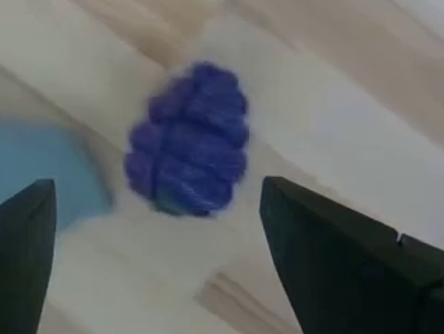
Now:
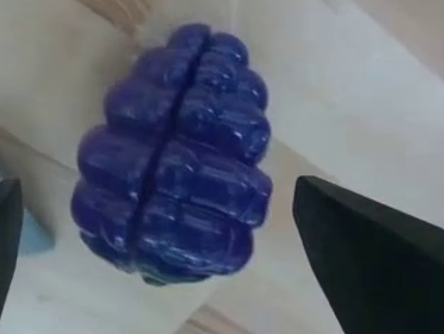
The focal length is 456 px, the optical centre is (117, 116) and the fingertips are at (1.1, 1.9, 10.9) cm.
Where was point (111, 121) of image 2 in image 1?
[150, 118]
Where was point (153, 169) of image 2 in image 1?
[173, 144]
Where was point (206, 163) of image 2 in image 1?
[205, 140]
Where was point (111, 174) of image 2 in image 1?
[148, 146]
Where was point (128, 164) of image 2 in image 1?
[158, 140]
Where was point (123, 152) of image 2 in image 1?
[156, 137]
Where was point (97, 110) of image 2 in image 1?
[143, 110]
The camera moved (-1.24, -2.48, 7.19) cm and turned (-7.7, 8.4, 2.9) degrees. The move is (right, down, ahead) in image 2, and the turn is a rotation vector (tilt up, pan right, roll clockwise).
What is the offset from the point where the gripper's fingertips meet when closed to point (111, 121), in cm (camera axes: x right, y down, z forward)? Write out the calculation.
Same point in image 1: (150, 118)
Lens distortion: small
Without the rotation = (150, 118) rotated by (7.7, -8.4, -2.9) degrees = (81, 56)
Shift in y = 56 - 121 = -65 px
Pixels from centre = 56 - 116 = -60 px
Depth = (focal length * move down - pixels from centre * move ahead) / shift = (456 * (-2.48) - (-60) * 7.19) / (-65) = (-1130.88 - (-431.4)) / (-65) = -699.48 / (-65) = 10.8 cm
Right of the camera = (x - centre x) * depth / focal length = (111 - 117) * 10.8 / 456 = -0.1 cm
Down from the camera = (y - centre y) * depth / focal length = (121 - 116) * 10.8 / 456 = 0.1 cm
From the fingertips = (right, down, depth) - fingertips = (-0.1, 0.1, 10.8) - (1.1, 1.9, 10.9) = (-1.2, -1.8, -0.1) cm
Between the fingers? maybe
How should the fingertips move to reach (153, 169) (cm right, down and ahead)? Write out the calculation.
Same point in image 1: (173, 144)
Lens distortion: small
Without the rotation = (173, 144) rotated by (7.7, -8.4, -2.9) degrees = (106, 81)
Shift in y = 81 - 169 = -88 px
Pixels from centre = 81 - 116 = -35 px
Depth = (focal length * move down - pixels from centre * move ahead) / shift = (456 * (-2.48) - (-35) * 7.19) / (-88) = (-1130.88 - (-251.65)) / (-88) = -879.23 / (-88) = 10.0 cm
Right of the camera = (x - centre x) * depth / focal length = (153 - 117) * 10.0 / 456 = 0.8 cm
Down from the camera = (y - centre y) * depth / focal length = (169 - 116) * 10.0 / 456 = 1.2 cm
From the fingertips = (right, down, depth) - fingertips = (0.8, 1.2, 10.0) - (1.1, 1.9, 10.9) = (-0.3, -0.7, -0.9) cm
Between the fingers? yes
